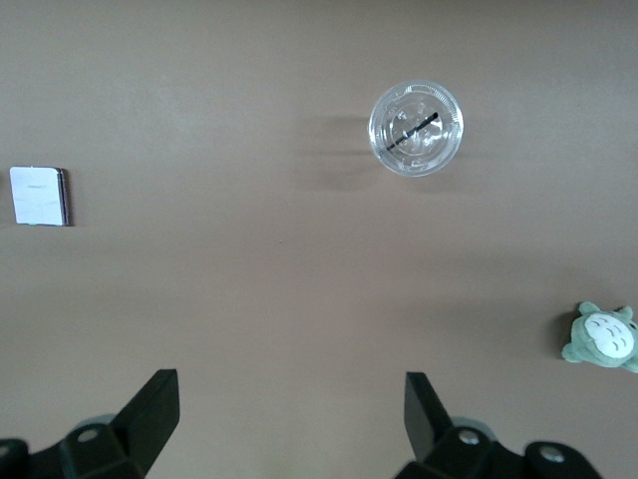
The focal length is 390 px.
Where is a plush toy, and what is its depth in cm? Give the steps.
Location: (603, 334)
Endpoints: (599, 364), (607, 312)
Apparent span = √((607 − 599)² + (364 − 312)²) = 53 px
Real span ≈ 7.4 cm
Depth = focal length × real span / apparent span = 390 × 7.4 / 53 = 54.5 cm
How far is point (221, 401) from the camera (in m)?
0.632
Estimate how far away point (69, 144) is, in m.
0.564
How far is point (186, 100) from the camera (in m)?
0.545
